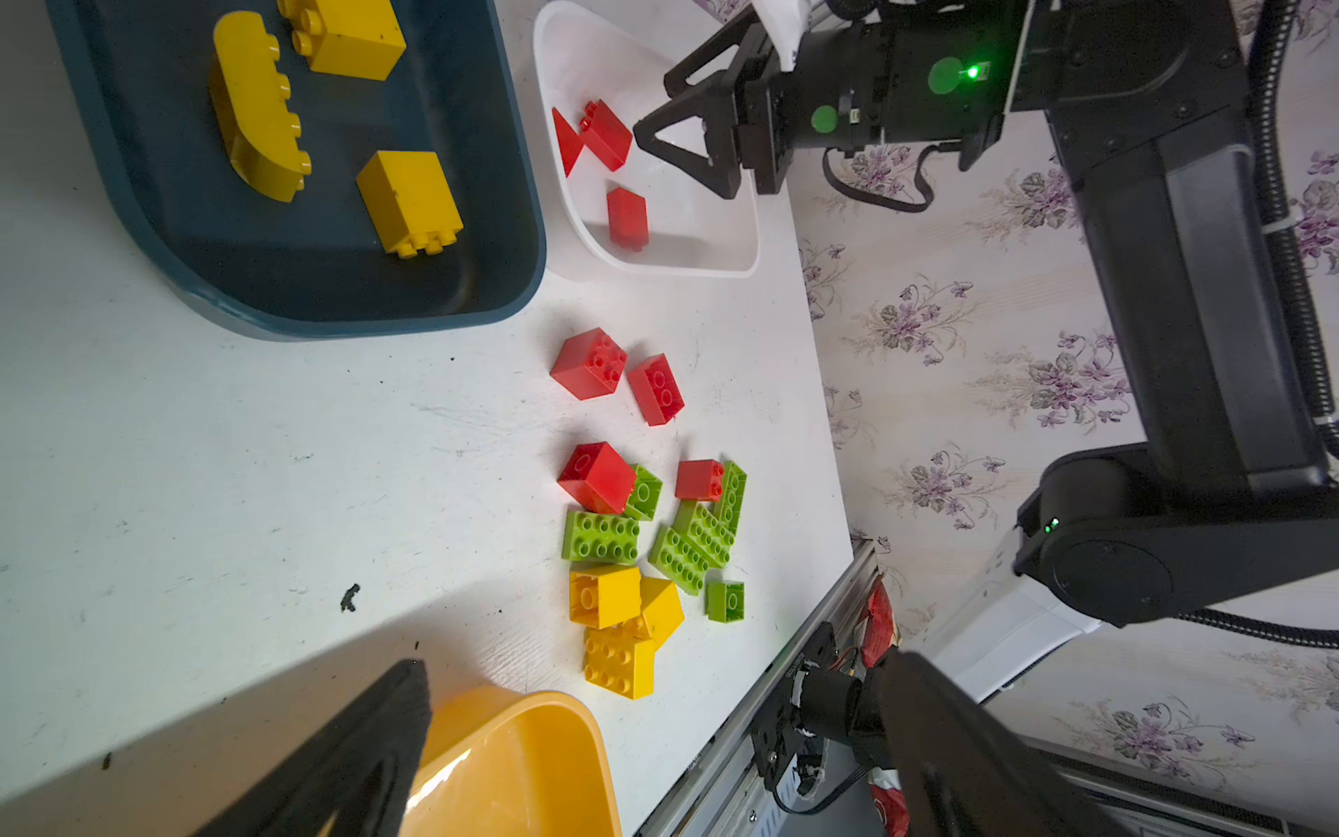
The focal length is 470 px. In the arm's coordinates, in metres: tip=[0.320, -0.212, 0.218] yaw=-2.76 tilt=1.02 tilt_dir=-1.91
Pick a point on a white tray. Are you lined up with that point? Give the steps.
White tray: pixel (593, 62)
Going straight down, the gripper lands at: (357, 590)
Error right in the picture ≈ 0.099 m
Error up in the picture ≈ 0.344 m
Picture right, in the arm's axes = (cos(yaw), sin(yaw)) = (cos(-2.76), sin(-2.76)) = (-0.928, -0.372)
Picture up, in the arm's axes = (-sin(yaw), cos(yaw)) = (0.372, -0.928)
Move = error right × picture right + error up × picture up = 0.099 × (-0.928, -0.372) + 0.344 × (0.372, -0.928) = (0.036, -0.356) m
Goal = tip + move = (0.320, -0.212) + (0.036, -0.356) = (0.356, -0.568) m
Distance to move = √(0.036² + (-0.356)²) = 0.358 m
Lined up (within 0.02 m)? 0.358 ≥ 0.02, so no
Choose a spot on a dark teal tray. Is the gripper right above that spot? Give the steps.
Dark teal tray: pixel (290, 266)
Going straight down, the gripper lands at: (357, 590)
Error right in the picture ≈ -0.048 m
Error up in the picture ≈ 0.144 m
Picture right, in the arm's axes = (cos(yaw), sin(yaw)) = (cos(-2.76), sin(-2.76)) = (-0.928, -0.372)
Picture up, in the arm's axes = (-sin(yaw), cos(yaw)) = (0.372, -0.928)
Move = error right × picture right + error up × picture up = -0.048 × (-0.928, -0.372) + 0.144 × (0.372, -0.928) = (0.098, -0.116) m
Goal = tip + move = (0.320, -0.212) + (0.098, -0.116) = (0.418, -0.328) m
Distance to move = √(0.098² + (-0.116)²) = 0.152 m
Lined up (within 0.02 m)? 0.152 ≥ 0.02, so no
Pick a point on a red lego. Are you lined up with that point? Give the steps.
Red lego: pixel (597, 478)
Going straight down, the gripper lands at: (357, 590)
Error right in the picture ≈ 0.127 m
Error up in the picture ≈ 0.059 m
Picture right, in the arm's axes = (cos(yaw), sin(yaw)) = (cos(-2.76), sin(-2.76)) = (-0.928, -0.372)
Picture up, in the arm's axes = (-sin(yaw), cos(yaw)) = (0.372, -0.928)
Move = error right × picture right + error up × picture up = 0.127 × (-0.928, -0.372) + 0.059 × (0.372, -0.928) = (-0.096, -0.102) m
Goal = tip + move = (0.320, -0.212) + (-0.096, -0.102) = (0.224, -0.314) m
Distance to move = √((-0.096)² + (-0.102)²) = 0.140 m
Lined up (within 0.02 m)? 0.140 ≥ 0.02, so no
